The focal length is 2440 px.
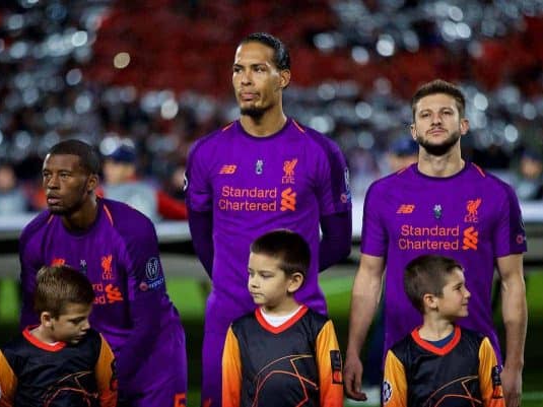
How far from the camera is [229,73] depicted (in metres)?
40.2

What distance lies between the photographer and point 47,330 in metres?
10.9

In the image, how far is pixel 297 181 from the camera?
38.0 ft

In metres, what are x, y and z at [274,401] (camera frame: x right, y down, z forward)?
(0.01, 0.85, 10.50)

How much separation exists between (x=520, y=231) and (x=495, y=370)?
942mm

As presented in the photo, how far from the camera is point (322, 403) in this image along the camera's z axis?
416 inches

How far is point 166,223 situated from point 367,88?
86.1 ft

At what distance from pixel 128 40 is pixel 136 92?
16.2 feet

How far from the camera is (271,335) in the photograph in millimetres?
10620

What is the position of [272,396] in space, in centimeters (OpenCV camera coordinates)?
(0, 83, 1050)

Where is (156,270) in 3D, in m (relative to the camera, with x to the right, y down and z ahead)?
(-0.55, 0.32, 11.80)

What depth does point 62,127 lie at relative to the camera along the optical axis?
51226 mm

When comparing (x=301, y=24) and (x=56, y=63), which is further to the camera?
(x=56, y=63)

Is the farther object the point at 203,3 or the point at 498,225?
the point at 203,3

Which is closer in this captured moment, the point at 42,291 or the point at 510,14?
the point at 42,291

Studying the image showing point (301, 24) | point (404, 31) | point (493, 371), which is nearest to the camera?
point (493, 371)

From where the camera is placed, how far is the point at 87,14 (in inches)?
1583

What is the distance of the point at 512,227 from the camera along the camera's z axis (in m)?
11.3

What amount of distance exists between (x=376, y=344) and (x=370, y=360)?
195 millimetres

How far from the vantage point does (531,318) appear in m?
28.8

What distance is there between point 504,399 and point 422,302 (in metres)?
0.62

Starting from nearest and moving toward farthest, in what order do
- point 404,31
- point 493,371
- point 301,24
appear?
point 493,371, point 301,24, point 404,31

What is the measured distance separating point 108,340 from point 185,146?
3950 centimetres
